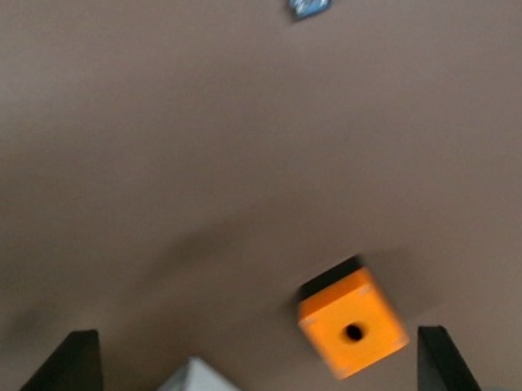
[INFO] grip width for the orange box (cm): 8.0
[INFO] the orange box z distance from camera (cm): 50.5
